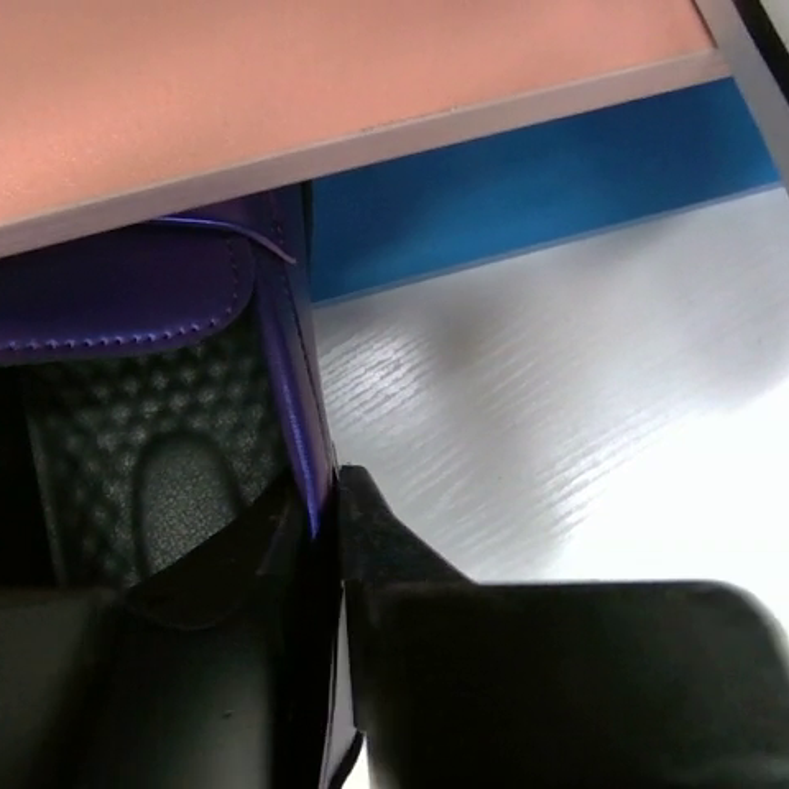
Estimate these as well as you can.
Question: Is the gripper lined up with the tan board located at (232,83) to within 4.5 cm?
Answer: No

